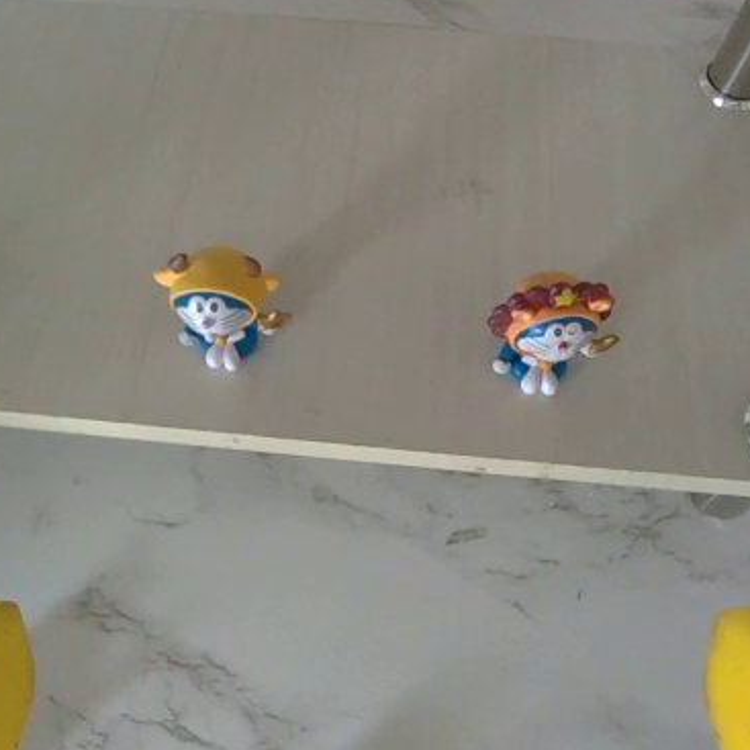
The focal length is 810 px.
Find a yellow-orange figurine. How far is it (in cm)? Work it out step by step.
Location: (548, 321)
Edge pixels: (518, 289), (574, 357)
Span in the image = √((574 − 518)² + (357 − 289)²) = 88 px
Physical span ≈ 2.8 cm
Depth = focal length × physical span ÷ span in the image = 810 × 2.8 ÷ 88 = 25.8 cm
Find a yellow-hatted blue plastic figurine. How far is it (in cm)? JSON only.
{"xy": [221, 289], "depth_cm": 24.5}
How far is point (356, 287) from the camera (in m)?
0.29
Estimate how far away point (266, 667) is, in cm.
29.3
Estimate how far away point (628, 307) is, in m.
0.29
